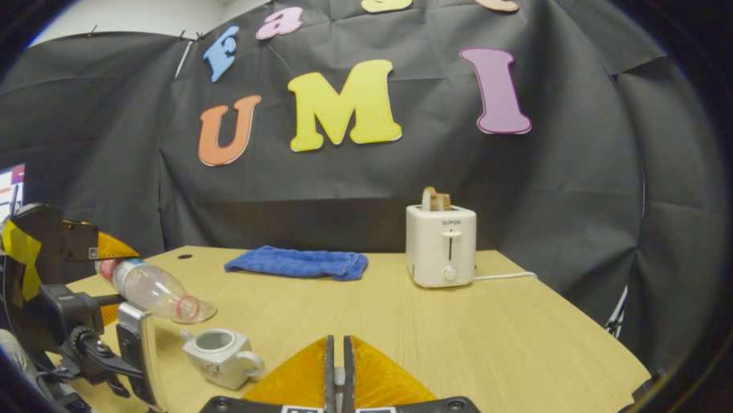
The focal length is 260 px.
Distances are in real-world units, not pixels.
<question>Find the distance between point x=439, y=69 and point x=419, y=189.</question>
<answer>0.411 m.</answer>
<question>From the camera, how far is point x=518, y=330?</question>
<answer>0.270 m.</answer>
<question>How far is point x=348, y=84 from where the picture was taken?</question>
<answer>0.722 m.</answer>
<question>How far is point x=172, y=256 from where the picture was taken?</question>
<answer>0.700 m.</answer>
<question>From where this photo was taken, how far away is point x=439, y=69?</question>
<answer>0.623 m.</answer>
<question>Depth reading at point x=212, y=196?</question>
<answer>0.842 m.</answer>
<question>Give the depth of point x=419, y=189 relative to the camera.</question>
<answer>0.676 m.</answer>
